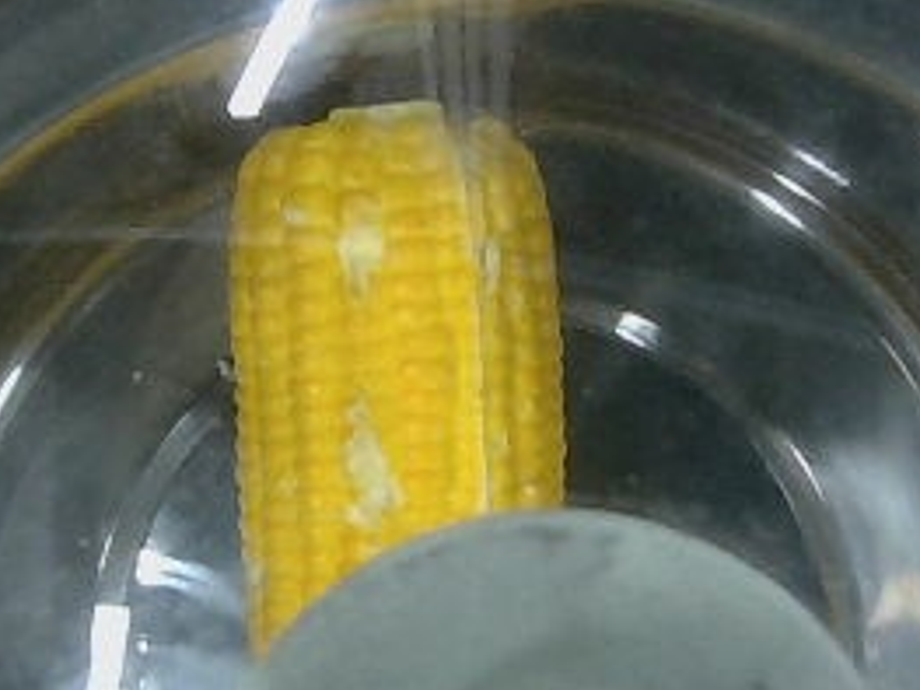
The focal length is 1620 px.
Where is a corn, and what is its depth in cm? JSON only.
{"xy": [386, 355], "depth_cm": 23.0}
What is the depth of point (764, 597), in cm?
16.0
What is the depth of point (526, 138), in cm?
24.6
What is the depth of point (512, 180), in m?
0.239
